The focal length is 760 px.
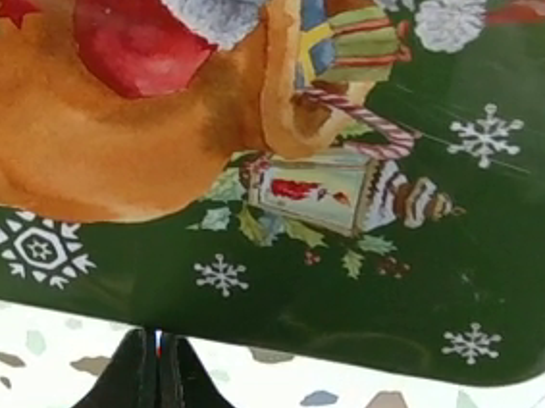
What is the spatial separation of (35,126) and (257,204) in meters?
0.03

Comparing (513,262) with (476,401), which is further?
(476,401)

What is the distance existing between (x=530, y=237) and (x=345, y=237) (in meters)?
0.03

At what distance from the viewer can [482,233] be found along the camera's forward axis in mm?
110

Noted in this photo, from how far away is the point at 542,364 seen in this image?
0.411 feet

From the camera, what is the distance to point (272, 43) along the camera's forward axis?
96 mm

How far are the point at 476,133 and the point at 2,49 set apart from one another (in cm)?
6.3

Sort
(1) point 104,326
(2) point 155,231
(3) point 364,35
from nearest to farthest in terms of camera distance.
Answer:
(3) point 364,35
(2) point 155,231
(1) point 104,326

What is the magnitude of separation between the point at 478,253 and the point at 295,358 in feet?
0.39

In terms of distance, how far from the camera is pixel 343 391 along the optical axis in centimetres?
22.7

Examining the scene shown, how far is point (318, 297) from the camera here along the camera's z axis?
12.2cm

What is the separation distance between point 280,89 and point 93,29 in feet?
0.08

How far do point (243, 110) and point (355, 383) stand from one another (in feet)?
0.47

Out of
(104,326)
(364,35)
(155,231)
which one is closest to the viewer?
(364,35)

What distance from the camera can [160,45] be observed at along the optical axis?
0.10 metres

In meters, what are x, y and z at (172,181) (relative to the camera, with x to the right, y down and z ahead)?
(-0.015, -0.003, 0.111)

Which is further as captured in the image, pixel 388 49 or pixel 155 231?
pixel 155 231

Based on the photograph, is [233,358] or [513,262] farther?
[233,358]

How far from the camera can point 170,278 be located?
124 millimetres

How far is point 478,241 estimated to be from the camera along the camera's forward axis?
111 mm

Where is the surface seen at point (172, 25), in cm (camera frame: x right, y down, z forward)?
(-1.3, -2.2, 9.6)

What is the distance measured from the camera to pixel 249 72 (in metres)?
0.10

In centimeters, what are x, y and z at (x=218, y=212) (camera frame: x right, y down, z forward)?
(-0.8, 0.1, 11.4)
